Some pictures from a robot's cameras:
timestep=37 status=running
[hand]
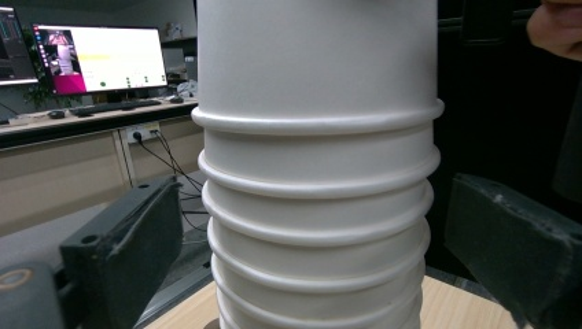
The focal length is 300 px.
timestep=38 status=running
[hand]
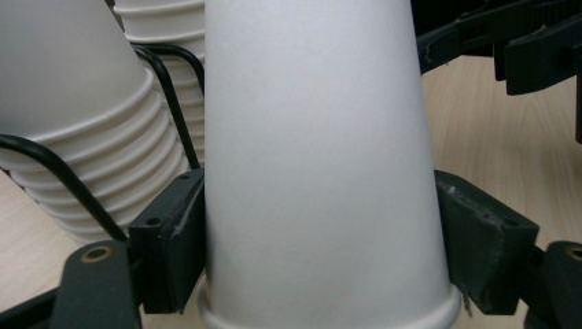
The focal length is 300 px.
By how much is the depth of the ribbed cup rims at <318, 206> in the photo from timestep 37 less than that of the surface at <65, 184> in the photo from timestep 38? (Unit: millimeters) 71 mm.
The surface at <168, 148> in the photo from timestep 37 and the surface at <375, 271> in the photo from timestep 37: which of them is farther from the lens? The surface at <168, 148> in the photo from timestep 37.
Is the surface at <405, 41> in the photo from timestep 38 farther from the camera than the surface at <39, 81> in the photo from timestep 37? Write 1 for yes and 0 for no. 0
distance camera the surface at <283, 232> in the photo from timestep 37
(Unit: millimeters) ~67 mm.
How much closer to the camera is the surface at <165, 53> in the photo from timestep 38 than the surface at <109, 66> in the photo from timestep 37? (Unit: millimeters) 1430 mm.
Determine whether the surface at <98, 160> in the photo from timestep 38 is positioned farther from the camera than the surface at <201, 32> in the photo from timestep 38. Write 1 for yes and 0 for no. 0
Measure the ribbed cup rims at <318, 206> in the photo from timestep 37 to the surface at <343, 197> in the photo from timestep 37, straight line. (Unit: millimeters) ~6 mm.
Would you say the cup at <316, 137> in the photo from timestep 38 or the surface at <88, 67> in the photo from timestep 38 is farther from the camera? The surface at <88, 67> in the photo from timestep 38.
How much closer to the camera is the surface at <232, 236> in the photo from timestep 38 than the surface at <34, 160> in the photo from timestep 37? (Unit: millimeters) 1126 mm.
